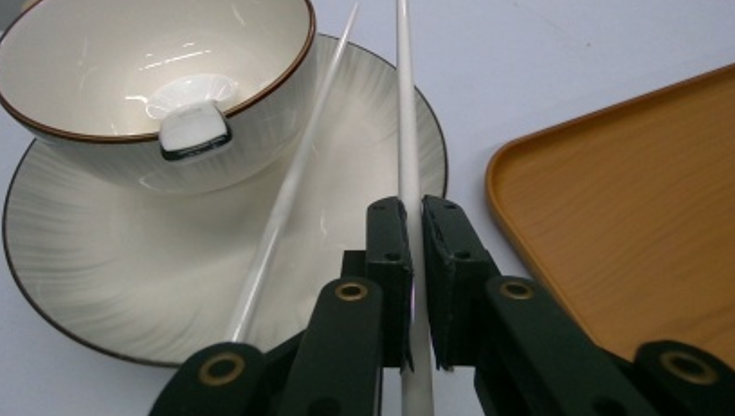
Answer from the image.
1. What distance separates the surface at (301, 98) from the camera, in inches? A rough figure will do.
6 inches
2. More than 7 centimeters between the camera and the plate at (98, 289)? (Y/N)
Y
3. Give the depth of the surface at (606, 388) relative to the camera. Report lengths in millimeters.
49 millimeters
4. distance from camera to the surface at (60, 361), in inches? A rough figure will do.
6 inches
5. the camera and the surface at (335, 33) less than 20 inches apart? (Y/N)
Y
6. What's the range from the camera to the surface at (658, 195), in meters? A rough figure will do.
0.19 meters
